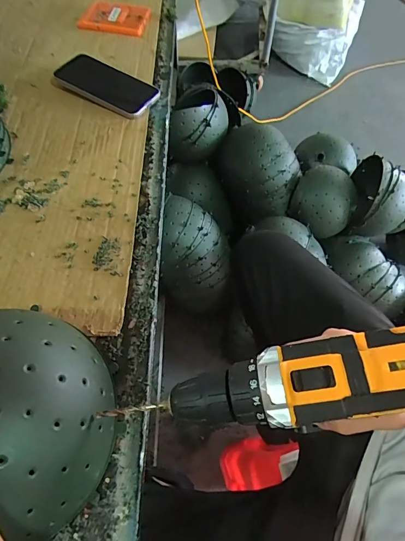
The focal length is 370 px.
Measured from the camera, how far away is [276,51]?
85.11 inches

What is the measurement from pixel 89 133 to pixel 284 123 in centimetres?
155.9

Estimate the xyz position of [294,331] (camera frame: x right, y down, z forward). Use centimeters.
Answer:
(13.2, 8.8, 52.6)

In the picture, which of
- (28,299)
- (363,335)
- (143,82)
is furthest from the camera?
(143,82)

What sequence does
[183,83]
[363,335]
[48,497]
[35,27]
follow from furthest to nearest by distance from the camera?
[183,83]
[35,27]
[48,497]
[363,335]

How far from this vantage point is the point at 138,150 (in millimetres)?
541

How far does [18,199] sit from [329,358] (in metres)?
0.433

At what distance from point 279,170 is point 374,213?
0.277m

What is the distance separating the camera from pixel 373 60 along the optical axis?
2.321 meters

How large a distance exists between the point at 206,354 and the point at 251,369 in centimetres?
88.5

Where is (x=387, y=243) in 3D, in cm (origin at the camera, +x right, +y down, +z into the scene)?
(62.9, -9.0, 124.1)

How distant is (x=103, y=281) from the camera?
42.1cm

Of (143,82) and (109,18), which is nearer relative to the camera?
(143,82)

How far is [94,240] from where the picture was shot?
0.452 meters

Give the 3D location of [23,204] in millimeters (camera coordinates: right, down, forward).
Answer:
(-235, -86, 478)

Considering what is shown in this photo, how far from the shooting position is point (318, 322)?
51.6 centimetres

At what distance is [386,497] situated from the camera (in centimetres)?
36.5

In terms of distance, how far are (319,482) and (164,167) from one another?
443 millimetres

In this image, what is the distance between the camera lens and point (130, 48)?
0.687 meters

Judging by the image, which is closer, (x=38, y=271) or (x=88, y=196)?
(x=38, y=271)

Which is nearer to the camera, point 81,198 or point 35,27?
point 81,198

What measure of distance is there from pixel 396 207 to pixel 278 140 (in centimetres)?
36.3

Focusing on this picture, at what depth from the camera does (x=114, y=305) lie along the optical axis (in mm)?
405
